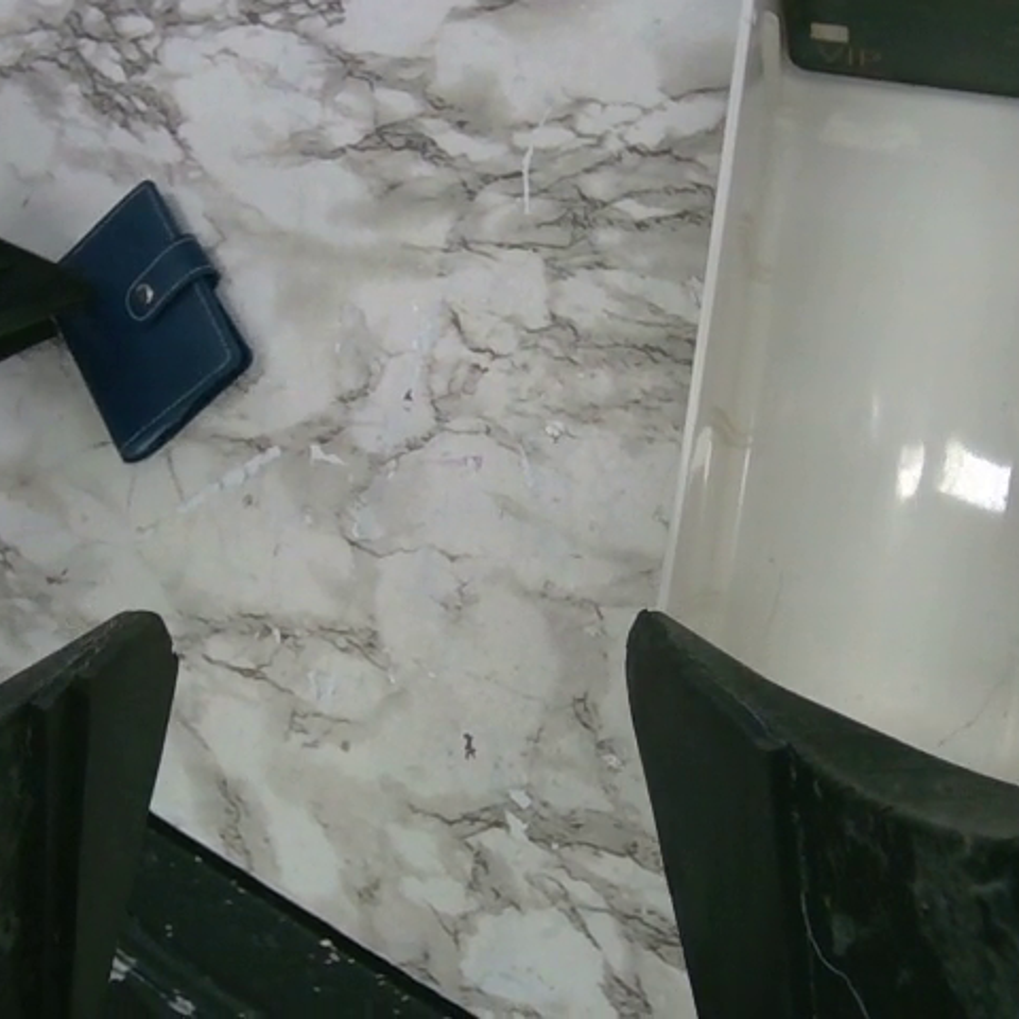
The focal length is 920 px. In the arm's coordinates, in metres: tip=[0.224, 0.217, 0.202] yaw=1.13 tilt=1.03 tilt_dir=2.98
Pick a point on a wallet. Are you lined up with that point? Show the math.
Wallet: at (156, 344)
Where the gripper would land if it went straight down: (646, 616)
Gap right in the picture ≈ -0.208 m
Gap up in the picture ≈ 0.119 m
Picture right, in the arm's axes = (cos(yaw), sin(yaw)) = (cos(1.13), sin(1.13)) = (0.427, 0.904)
Picture up, in the arm's axes = (-sin(yaw), cos(yaw)) = (-0.904, 0.427)
Move = gap right * picture right + gap up * picture up = -0.208 * (0.427, 0.904) + 0.119 * (-0.904, 0.427) = (-0.196, -0.137) m
New position = tip + move = (0.224, 0.217) + (-0.196, -0.137) = (0.028, 0.080) m
Length of the move = sqrt((-0.196)^2 + (-0.137)^2) = 0.239 m
Lined up (within 0.02 m)? 0.239 >= 0.02, so no
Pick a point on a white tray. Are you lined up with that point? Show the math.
White tray: at (937, 281)
Where the gripper would land if it went straight down: (646, 616)
Gap right in the picture ≈ 0.095 m
Gap up in the picture ≈ 0.104 m
Picture right, in the arm's axes = (cos(yaw), sin(yaw)) = (cos(1.13), sin(1.13)) = (0.427, 0.904)
Picture up, in the arm's axes = (-sin(yaw), cos(yaw)) = (-0.904, 0.427)
Move = gap right * picture right + gap up * picture up = 0.095 * (0.427, 0.904) + 0.104 * (-0.904, 0.427) = (-0.053, 0.130) m
New position = tip + move = (0.224, 0.217) + (-0.053, 0.130) = (0.171, 0.347) m
Length of the move = sqrt((-0.053)^2 + 0.130^2) = 0.140 m
Lined up (within 0.02 m)? 0.140 >= 0.02, so no
